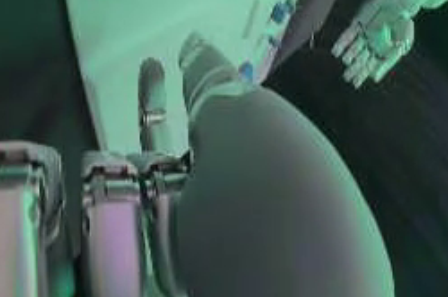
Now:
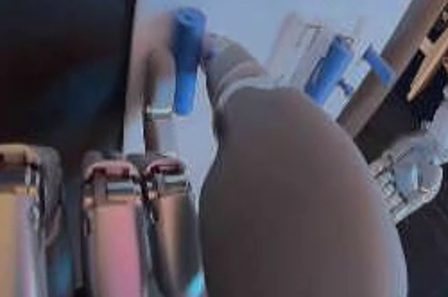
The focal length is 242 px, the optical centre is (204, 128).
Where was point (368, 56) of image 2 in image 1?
out of view
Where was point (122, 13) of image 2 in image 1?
out of view
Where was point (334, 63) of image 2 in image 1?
out of view
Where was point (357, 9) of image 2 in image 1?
out of view
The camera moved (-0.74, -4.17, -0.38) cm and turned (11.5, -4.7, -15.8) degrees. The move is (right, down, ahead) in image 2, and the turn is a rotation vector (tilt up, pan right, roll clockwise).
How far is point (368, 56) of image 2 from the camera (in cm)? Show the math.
In image 1: out of view, so can't triangulate
Estimated depth: about 25.7 cm
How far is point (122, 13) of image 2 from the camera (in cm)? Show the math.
In image 1: out of view, so can't triangulate
Estimated depth: about 10.0 cm
